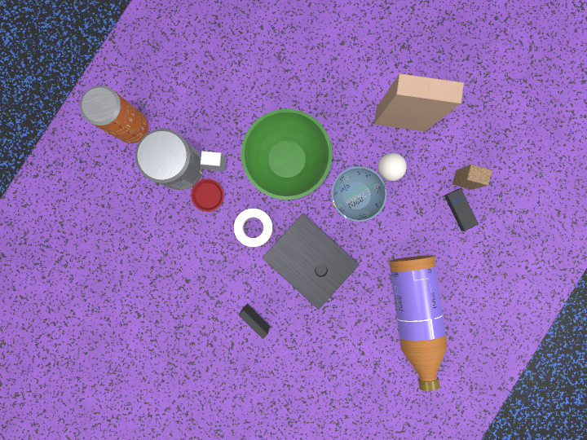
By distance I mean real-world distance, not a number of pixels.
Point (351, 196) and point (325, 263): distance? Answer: 11.7 centimetres
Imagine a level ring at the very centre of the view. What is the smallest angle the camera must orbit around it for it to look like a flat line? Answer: 88 deg
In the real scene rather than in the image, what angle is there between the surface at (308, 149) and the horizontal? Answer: 40 deg
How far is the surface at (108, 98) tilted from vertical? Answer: 89 deg
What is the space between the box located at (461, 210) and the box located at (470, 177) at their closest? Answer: 0.5 centimetres
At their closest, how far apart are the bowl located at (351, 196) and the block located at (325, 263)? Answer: 3.7 centimetres
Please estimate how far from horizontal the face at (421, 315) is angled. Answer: 10 deg
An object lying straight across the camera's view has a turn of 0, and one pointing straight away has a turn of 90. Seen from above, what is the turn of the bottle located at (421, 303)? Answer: 82 deg
